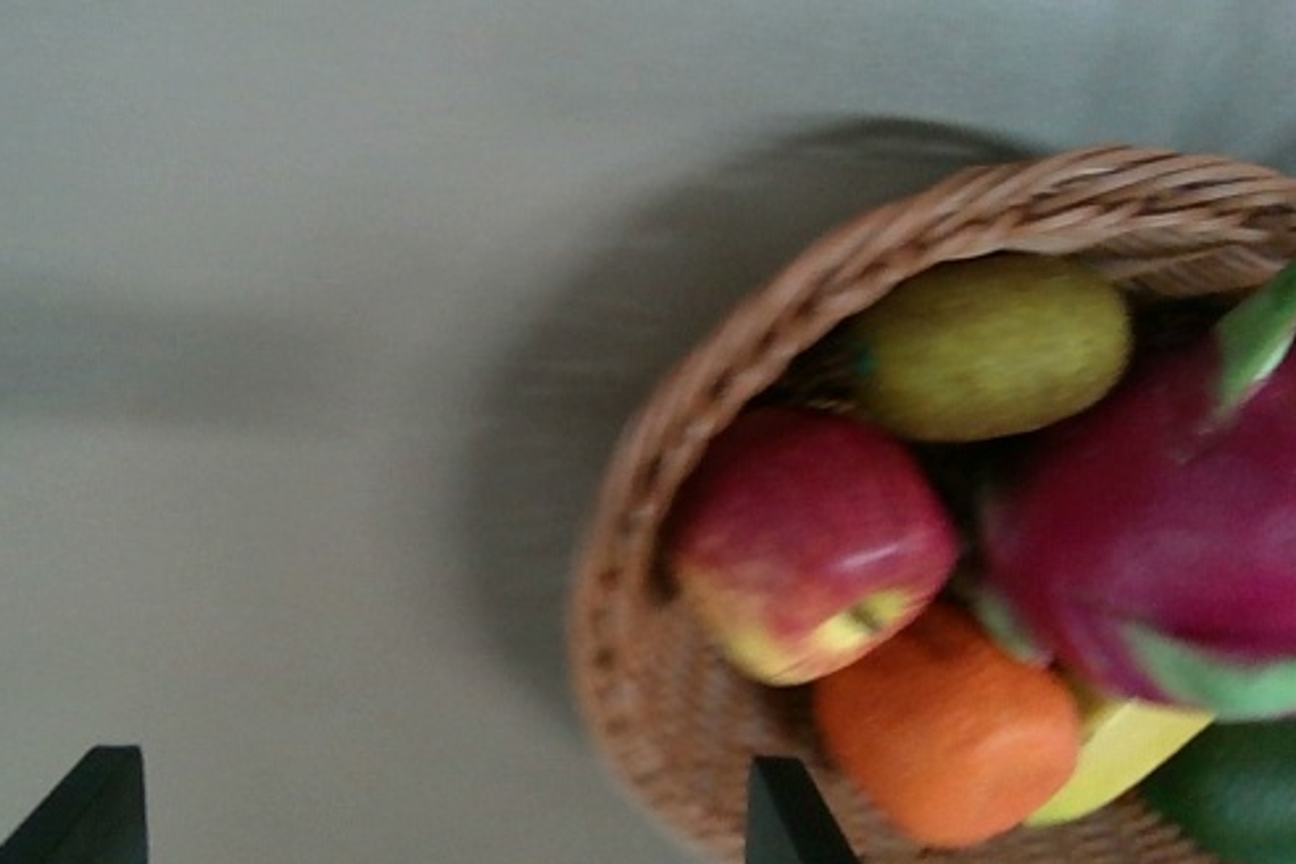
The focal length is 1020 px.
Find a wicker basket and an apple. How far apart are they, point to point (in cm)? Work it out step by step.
Wicker basket: at (1173, 225), depth: about 23.5 cm
Apple: at (810, 546), depth: about 25.0 cm
Gap across the image: about 11.1 cm
Depth gap = 25.0 - 23.5 = 1.5 cm
Straight-line distance = sqrt(gap across the image^2 + depth gap^2) = sqrt(11.1^2 + 1.5^2) = 11.2 cm
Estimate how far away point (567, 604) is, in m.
0.348
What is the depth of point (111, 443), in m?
0.308
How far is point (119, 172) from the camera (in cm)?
27.4
